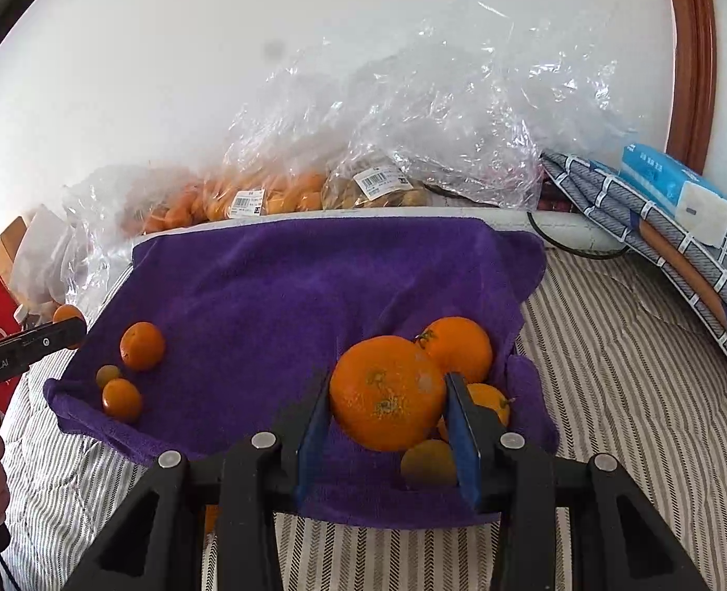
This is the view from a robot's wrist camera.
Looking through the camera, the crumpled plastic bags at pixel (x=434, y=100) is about 0.285 metres away.
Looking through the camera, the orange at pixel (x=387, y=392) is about 0.099 metres away.
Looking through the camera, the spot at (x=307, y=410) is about 0.093 metres away.
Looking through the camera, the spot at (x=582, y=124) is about 0.167 metres away.
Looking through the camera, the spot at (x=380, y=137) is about 0.301 metres away.
